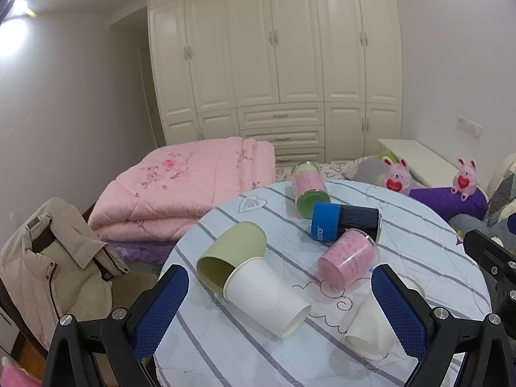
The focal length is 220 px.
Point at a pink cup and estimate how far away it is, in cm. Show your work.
Pixel: (354, 254)
Edge pixels: (327, 281), (371, 237)
Span in pixels = sqrt((371 - 327)**2 + (281 - 237)**2) = 62 px
True span ~ 8.3 cm
Distance = focal length * true span / span in pixels = 220 * 8.3 / 62 = 29.5 cm
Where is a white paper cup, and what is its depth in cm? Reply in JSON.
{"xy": [254, 288], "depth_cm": 22.9}
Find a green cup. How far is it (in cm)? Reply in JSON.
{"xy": [244, 241], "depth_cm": 29.2}
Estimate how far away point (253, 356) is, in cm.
20.6
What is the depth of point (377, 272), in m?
0.101
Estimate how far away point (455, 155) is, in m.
1.107
